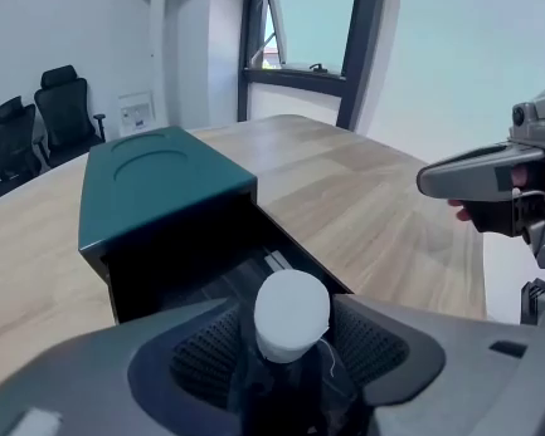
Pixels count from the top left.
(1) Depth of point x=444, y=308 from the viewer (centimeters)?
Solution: 14.1 centimeters.
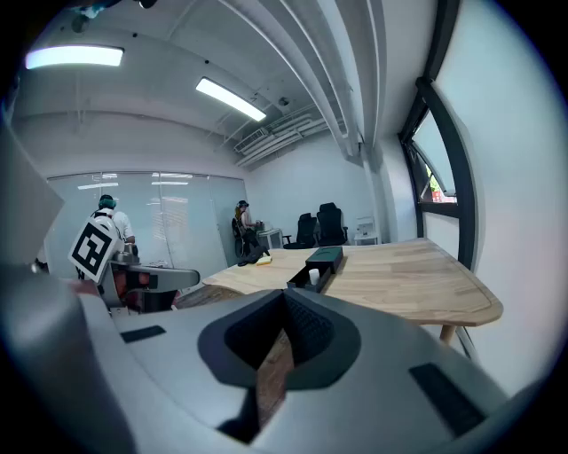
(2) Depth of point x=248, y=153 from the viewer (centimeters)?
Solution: 315.5 centimeters.
